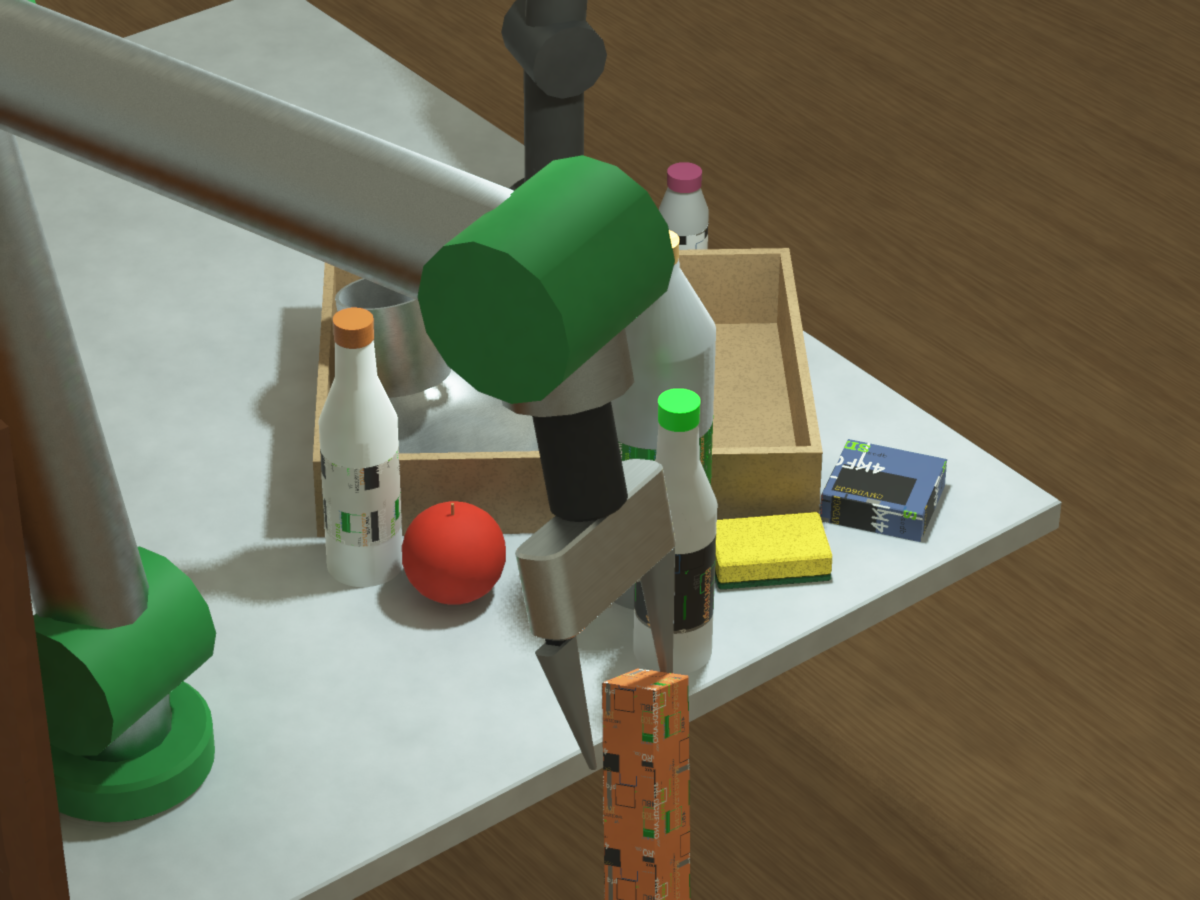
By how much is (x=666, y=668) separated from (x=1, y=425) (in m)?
0.451

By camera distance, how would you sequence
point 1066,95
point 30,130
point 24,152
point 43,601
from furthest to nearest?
1. point 1066,95
2. point 24,152
3. point 43,601
4. point 30,130

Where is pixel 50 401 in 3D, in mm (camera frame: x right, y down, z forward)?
(-364, -32, 2063)

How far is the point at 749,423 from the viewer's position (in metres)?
2.599

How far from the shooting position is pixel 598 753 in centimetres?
228.6

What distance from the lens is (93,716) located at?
84.46 inches

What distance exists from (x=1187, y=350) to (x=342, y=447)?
1.829 m

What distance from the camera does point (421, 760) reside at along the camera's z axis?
7.416 feet

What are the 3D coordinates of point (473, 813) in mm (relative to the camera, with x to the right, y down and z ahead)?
(-91, 260, 2225)

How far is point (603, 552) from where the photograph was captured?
6.081 feet

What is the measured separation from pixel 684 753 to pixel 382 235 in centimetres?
38.9

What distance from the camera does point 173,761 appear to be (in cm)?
220.6

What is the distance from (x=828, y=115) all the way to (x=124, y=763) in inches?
93.86

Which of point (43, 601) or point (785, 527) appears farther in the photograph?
point (785, 527)

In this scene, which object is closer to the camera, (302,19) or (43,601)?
(43,601)

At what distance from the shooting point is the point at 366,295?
2.564m

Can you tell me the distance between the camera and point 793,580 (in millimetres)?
2427

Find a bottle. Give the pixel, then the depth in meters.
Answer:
(360, 462), 2.353 meters
